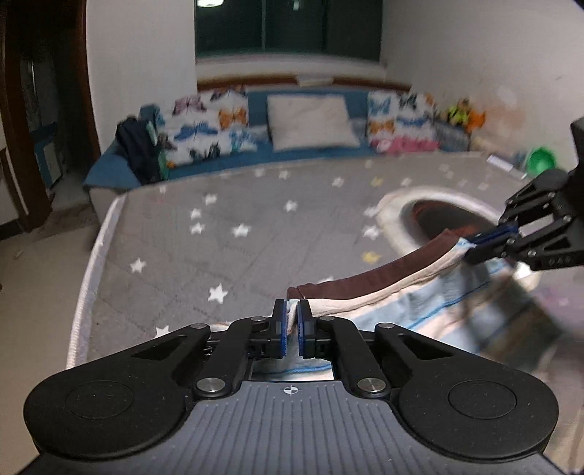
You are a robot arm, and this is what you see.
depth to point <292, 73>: 7 feet
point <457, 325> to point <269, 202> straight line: 1 foot
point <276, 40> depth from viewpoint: 7 feet
